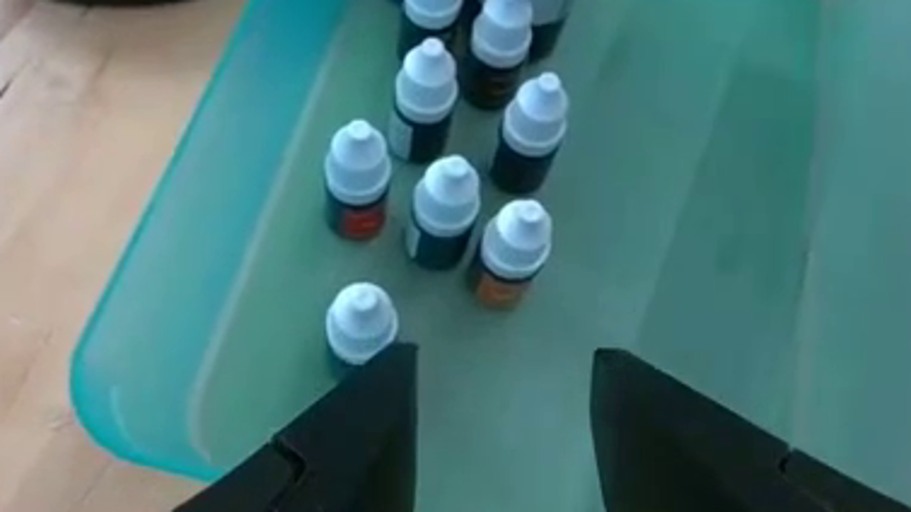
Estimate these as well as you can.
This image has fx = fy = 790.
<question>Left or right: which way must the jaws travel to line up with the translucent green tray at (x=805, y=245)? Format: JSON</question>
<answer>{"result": "right"}</answer>
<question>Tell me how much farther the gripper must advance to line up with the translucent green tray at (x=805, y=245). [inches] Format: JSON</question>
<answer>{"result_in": 5.7}</answer>
